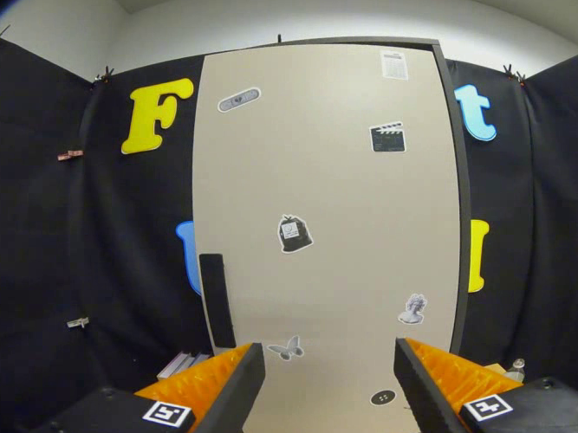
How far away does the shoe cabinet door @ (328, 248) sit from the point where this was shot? 304 mm
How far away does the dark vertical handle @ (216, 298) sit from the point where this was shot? 306 mm
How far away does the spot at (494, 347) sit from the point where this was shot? 831 mm
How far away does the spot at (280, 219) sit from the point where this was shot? 308 mm
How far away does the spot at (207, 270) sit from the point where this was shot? 309 mm
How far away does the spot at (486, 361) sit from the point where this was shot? 836 mm
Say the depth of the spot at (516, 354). 786 mm
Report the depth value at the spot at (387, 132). 304 mm
